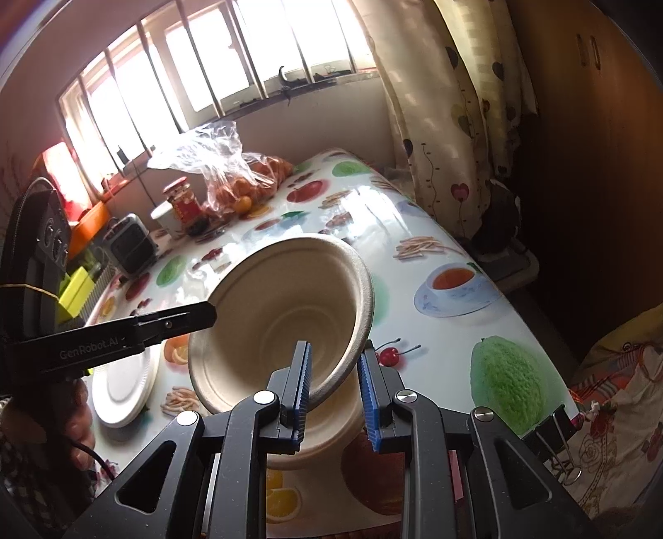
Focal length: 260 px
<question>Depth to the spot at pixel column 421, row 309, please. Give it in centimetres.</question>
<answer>23.7</answer>
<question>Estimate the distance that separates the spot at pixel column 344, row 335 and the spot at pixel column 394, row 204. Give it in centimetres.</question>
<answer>27.6</answer>
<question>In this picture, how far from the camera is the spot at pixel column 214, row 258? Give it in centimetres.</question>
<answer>43.0</answer>
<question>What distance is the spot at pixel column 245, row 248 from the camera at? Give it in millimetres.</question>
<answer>418</answer>
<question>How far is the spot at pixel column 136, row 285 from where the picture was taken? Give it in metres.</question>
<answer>0.470</answer>
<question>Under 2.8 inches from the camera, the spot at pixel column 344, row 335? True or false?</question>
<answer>false</answer>
